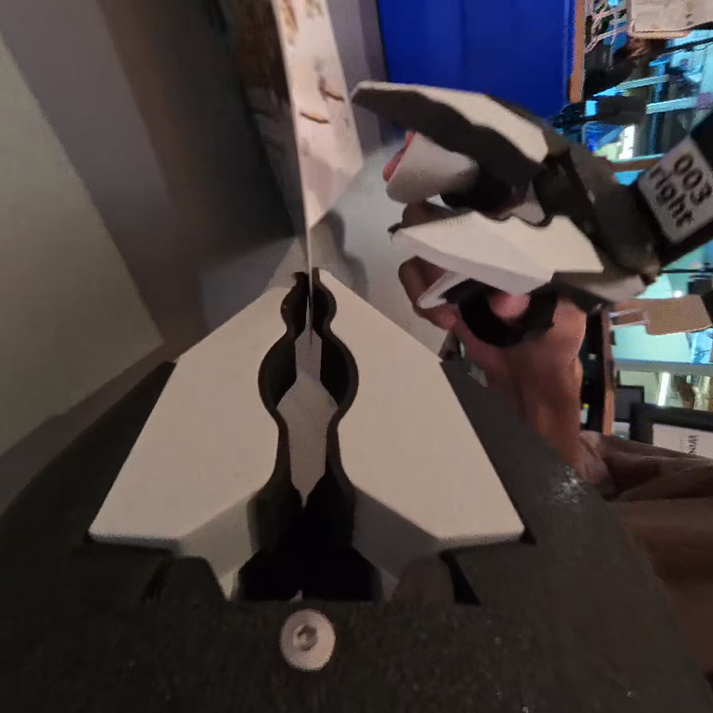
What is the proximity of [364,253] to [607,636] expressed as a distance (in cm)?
23.5

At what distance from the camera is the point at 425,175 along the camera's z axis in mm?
209

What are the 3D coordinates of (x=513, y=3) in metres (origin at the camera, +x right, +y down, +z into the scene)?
(0.082, -0.188, 0.236)

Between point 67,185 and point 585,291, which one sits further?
point 585,291

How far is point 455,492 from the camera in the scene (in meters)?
0.074

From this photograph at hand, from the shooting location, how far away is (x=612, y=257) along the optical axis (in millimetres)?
204

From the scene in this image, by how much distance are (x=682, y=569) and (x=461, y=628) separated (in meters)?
0.371

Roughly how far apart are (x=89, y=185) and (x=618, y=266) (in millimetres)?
205

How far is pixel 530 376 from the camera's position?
0.935 feet

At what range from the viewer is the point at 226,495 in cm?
6.9

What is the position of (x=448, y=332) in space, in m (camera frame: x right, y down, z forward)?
(0.088, -0.025, 0.456)

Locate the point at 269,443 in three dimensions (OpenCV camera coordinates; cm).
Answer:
(-1.5, 1.5, 7.8)

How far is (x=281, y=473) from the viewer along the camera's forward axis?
7.4 centimetres

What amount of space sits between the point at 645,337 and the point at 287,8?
5503mm

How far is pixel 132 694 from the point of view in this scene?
46 mm

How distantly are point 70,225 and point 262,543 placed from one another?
91 mm

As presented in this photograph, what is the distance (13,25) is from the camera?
0.296ft

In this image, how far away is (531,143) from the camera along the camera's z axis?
0.667 ft
